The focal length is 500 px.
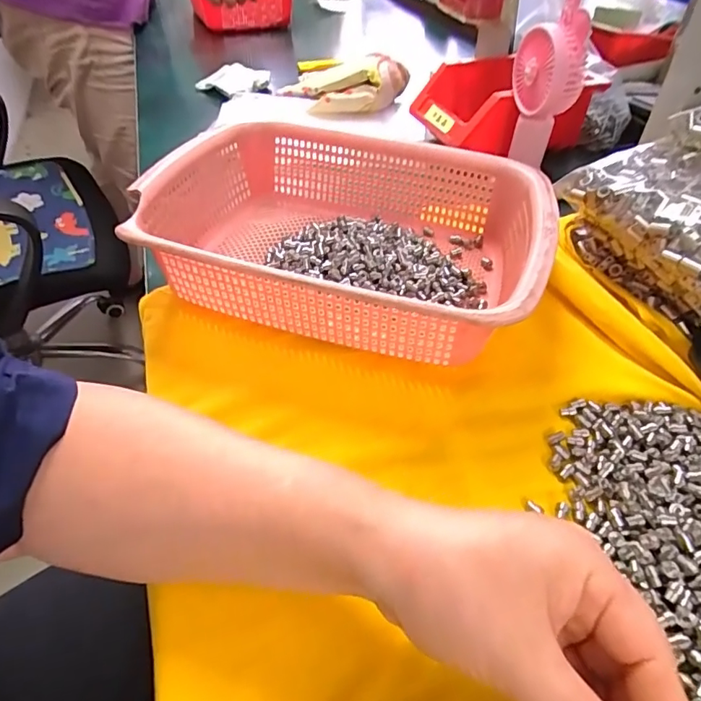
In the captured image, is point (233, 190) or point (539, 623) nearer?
point (539, 623)

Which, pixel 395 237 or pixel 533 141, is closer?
pixel 395 237

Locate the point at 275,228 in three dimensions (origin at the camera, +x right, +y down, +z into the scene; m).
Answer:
(-0.069, -0.113, 0.465)

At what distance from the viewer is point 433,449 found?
1.032 ft

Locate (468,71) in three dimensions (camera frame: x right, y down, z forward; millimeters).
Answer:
(138, -326, 585)

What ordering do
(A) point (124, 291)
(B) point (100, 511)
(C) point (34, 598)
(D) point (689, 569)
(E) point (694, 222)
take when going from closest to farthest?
(B) point (100, 511) < (D) point (689, 569) < (E) point (694, 222) < (C) point (34, 598) < (A) point (124, 291)

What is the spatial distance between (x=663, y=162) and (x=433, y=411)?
24.8 cm

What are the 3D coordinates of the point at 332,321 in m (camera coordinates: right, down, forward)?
(-0.012, -0.019, 0.332)

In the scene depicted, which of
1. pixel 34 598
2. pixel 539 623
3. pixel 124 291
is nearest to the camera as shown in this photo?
pixel 539 623

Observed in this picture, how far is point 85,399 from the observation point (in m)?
0.245

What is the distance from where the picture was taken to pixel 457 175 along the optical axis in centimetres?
43.6

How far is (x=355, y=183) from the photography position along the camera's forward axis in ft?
1.564

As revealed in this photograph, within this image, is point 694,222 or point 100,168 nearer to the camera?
point 694,222

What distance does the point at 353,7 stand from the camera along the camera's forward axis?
1176 mm

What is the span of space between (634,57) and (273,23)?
0.653 meters

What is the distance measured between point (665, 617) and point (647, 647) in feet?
0.340

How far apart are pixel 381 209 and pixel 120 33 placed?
0.804 m

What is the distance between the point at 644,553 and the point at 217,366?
27.7 cm

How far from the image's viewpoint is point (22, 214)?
2.517ft

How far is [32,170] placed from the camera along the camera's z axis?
1165 millimetres

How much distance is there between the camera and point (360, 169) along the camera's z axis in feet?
1.535

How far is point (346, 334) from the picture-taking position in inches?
13.35

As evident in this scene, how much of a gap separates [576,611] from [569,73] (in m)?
0.446
